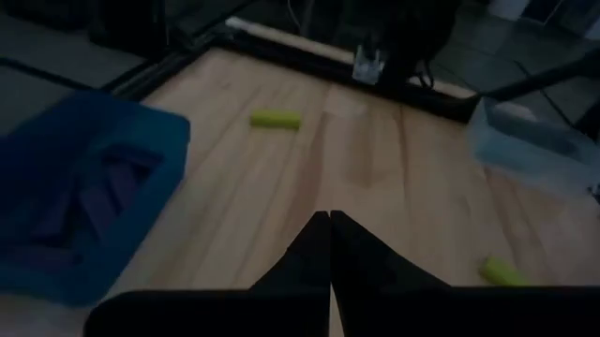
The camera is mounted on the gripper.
Q: Which is further into the scene, the blue bin located at x=84, y=187 or the surface at x=172, y=51?
A: The surface at x=172, y=51
Q: How much more distant from the viewpoint is the surface at x=237, y=35 than the surface at x=331, y=152?
A: ~189 mm
Q: What's the distance to the surface at x=167, y=213 from the camera position?
A: ~303 mm
Q: nearer the camera? the surface at x=536, y=167 or the surface at x=562, y=18
A: The surface at x=536, y=167
Q: What's the 3D distance the surface at x=562, y=18 to the blue bin located at x=84, y=187?
A: ~6465 mm
Q: Please tell me the depth of the surface at x=352, y=32 as seen from the camera.
A: ~2671 mm
